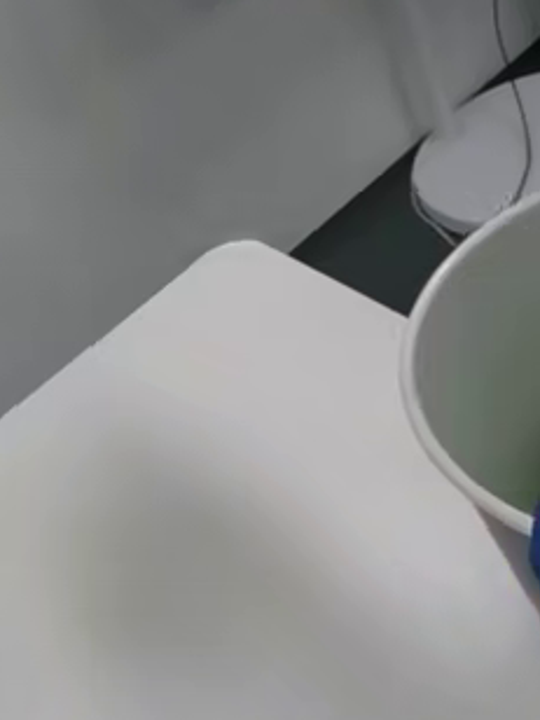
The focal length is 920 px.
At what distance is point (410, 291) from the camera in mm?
1876

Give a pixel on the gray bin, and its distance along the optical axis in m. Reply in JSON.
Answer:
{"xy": [510, 389], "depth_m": 0.462}

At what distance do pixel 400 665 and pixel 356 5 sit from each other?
1.68 meters

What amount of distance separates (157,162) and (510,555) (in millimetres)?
1529

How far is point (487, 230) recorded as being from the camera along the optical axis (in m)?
0.42

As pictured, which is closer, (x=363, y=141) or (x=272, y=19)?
(x=272, y=19)

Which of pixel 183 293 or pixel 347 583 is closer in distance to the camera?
pixel 347 583

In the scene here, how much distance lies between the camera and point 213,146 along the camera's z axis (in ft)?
6.11

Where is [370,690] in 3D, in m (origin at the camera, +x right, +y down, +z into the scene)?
(0.056, 0.187, 0.547)

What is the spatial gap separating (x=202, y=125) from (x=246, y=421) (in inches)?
47.79

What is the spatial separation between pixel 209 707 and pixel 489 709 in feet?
0.55

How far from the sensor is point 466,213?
1.91 meters

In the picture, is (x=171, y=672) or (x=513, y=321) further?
(x=171, y=672)

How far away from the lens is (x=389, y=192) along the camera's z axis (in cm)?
215.6

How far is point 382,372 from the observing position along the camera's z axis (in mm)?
717

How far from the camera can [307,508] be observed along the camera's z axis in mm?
654

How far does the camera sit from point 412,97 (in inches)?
84.48

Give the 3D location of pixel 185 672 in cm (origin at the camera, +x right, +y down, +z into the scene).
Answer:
(-5.4, 19.7, 60.0)
